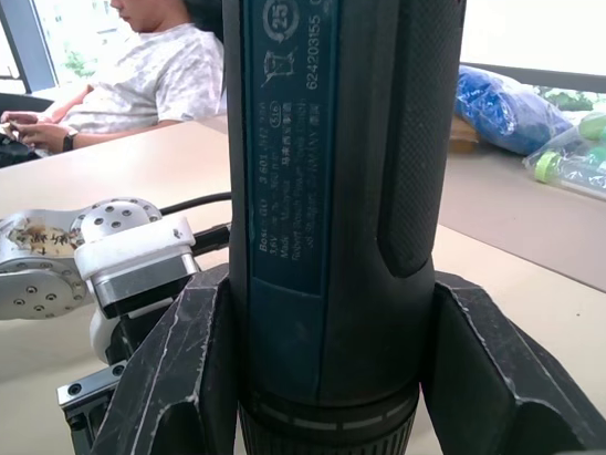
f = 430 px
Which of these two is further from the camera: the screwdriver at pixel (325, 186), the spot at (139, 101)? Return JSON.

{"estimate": "spot at (139, 101)"}

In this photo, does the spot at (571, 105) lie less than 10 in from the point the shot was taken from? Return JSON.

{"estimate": false}

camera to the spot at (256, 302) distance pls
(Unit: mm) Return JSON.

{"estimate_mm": 71}

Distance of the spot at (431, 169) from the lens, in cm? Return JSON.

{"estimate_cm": 6.4}

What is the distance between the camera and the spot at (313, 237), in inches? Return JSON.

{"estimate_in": 2.5}

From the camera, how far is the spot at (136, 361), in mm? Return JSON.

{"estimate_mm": 62}

